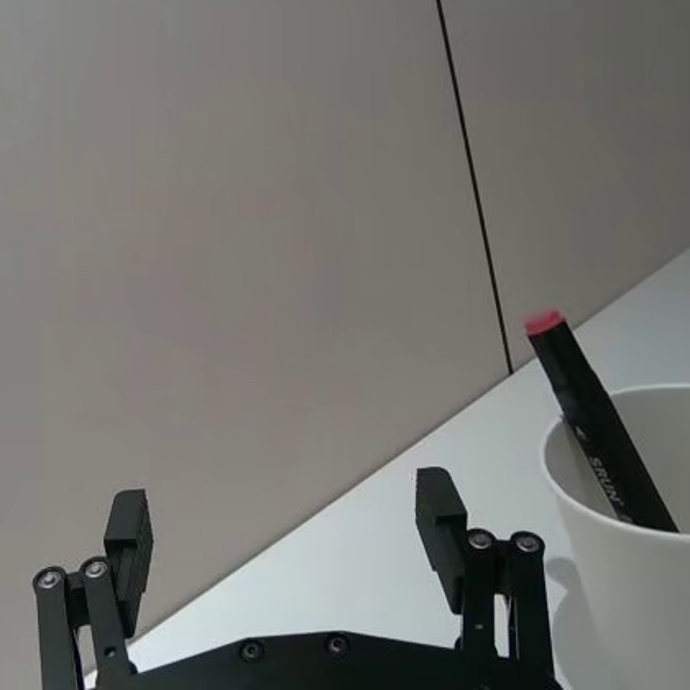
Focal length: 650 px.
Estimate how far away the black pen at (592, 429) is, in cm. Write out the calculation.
Actual size ≈ 1.7 cm
Edge pixels: (576, 438), (619, 417)
Apparent size = √((619 - 576)² + (438 - 417)²) = 48 px
Distance from the camera = focal length × actual size / apparent size = 650 × 1.7 / 48 = 23.0 cm
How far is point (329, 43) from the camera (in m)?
0.39
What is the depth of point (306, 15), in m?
0.37
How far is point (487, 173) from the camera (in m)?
0.47
